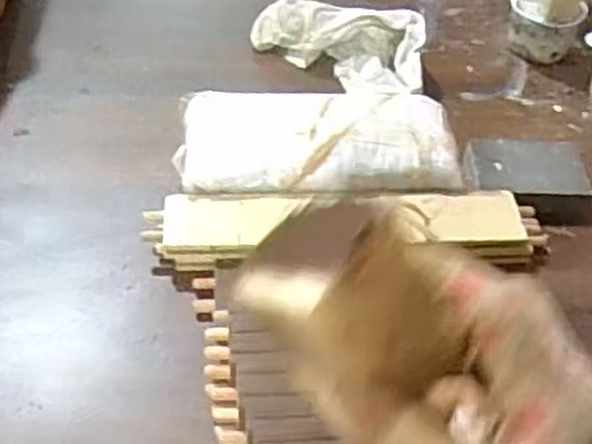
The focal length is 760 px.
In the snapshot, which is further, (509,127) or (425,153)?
(509,127)

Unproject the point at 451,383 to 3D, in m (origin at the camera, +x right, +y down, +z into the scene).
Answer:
(0.052, 0.054, 0.252)

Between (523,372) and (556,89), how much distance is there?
0.599 m

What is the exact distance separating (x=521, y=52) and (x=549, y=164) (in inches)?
7.78

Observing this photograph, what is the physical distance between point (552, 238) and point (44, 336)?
1.345 ft

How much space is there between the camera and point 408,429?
0.244 meters

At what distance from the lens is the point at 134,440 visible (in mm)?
498

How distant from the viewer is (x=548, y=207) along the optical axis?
0.642 meters

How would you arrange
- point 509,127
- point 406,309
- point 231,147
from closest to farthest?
point 406,309 < point 231,147 < point 509,127

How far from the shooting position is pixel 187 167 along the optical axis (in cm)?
60.6

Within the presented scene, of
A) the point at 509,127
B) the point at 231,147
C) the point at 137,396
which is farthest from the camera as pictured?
the point at 509,127

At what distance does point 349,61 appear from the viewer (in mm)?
750

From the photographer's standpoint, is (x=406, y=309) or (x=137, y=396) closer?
(x=406, y=309)

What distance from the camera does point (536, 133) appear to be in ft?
2.366

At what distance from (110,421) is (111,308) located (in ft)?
0.297

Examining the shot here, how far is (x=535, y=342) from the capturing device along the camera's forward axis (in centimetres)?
24.0

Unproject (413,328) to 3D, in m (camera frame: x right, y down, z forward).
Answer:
(0.041, 0.037, 0.262)

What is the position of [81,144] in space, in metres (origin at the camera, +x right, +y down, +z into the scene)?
(-0.190, -0.068, 0.674)

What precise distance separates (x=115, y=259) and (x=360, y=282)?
0.384 m

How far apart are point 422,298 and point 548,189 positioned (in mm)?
418

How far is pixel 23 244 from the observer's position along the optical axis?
598mm

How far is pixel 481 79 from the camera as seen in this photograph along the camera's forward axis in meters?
0.783

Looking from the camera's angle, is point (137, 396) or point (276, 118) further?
point (276, 118)
